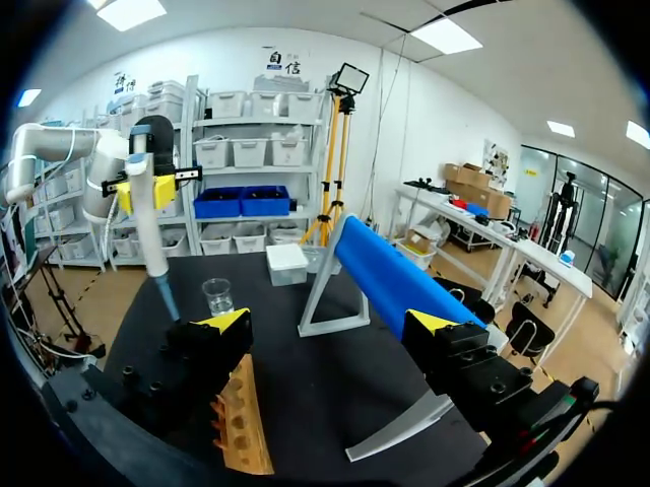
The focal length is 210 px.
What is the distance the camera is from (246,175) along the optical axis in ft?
6.912

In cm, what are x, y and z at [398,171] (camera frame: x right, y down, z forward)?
(92.6, -87.5, 268.2)

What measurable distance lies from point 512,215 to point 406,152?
2310 mm

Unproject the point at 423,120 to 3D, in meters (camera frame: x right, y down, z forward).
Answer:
(1.309, -1.640, 2.477)

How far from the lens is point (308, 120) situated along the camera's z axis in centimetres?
159.1

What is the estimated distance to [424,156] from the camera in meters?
2.715

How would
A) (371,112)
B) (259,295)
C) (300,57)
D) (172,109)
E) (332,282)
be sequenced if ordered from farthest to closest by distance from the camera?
(371,112) > (300,57) > (172,109) > (332,282) > (259,295)

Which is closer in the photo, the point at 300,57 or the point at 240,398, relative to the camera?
the point at 240,398

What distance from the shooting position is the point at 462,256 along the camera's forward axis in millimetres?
2570

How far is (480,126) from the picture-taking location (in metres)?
2.826

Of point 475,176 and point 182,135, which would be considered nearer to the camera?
point 182,135

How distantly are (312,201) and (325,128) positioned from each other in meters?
0.822

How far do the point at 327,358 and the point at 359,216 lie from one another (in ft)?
8.042

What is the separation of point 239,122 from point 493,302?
269.0 cm

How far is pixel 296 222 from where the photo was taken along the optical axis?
2.394 meters

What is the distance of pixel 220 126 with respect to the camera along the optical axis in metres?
1.706

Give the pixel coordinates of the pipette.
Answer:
(150, 224)

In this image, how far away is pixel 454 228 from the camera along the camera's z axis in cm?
285.5
